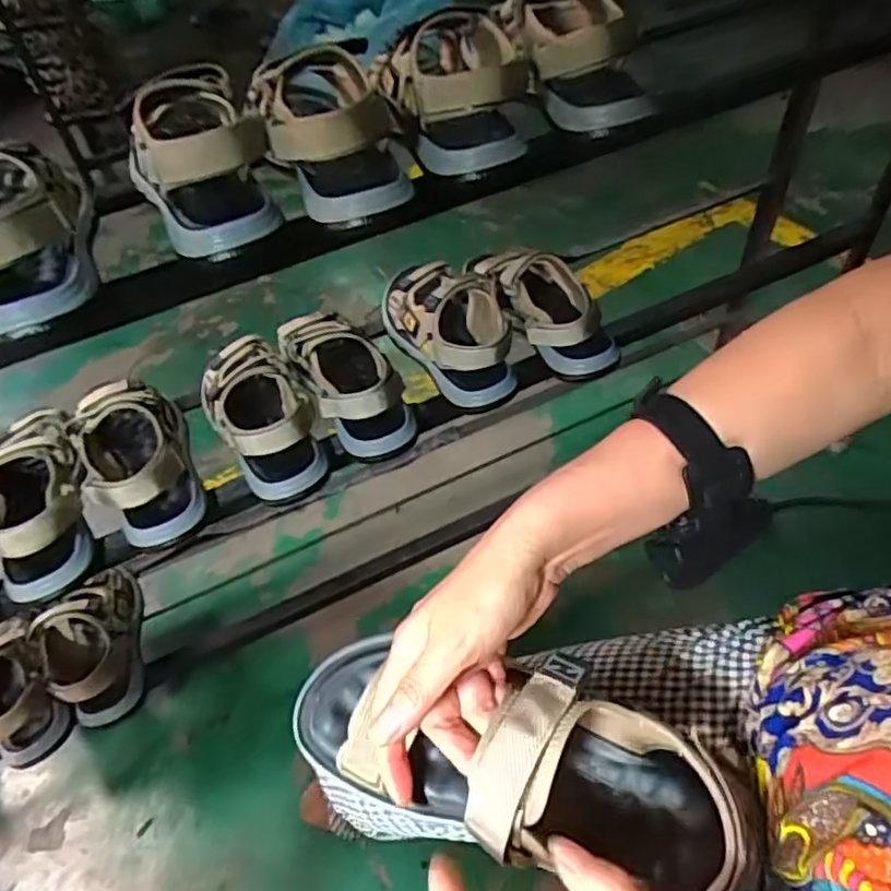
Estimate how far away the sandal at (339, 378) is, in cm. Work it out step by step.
Edges: (309, 314), (398, 454)
True size ≈ 19.7 cm
Apparent size = √((398 − 309)² + (454 − 314)²) = 166 px
Focal length ≈ 660 px
Distance = focal length × true size ÷ apparent size = 660 × 19.7 ÷ 166 = 78.3 cm
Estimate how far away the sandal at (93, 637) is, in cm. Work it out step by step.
Edges: (100, 572), (99, 727)
True size ≈ 21.0 cm
Apparent size = √((100 − 99)² + (727 − 572)²) = 155 px
Distance = focal length × true size ÷ apparent size = 660 × 21.0 ÷ 155 = 89.4 cm
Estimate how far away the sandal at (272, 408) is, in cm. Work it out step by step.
Edges: (222, 348), (310, 492)
True size ≈ 19.5 cm
Apparent size = √((310 − 222)² + (492 − 348)²) = 169 px
Distance = focal length × true size ÷ apparent size = 660 × 19.5 ÷ 169 = 76.2 cm
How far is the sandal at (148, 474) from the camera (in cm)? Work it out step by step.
Edges: (115, 381), (161, 547)
True size ≈ 18.9 cm
Apparent size = √((161 − 115)² + (547 − 381)²) = 172 px
Distance = focal length × true size ÷ apparent size = 660 × 18.9 ÷ 172 = 72.5 cm
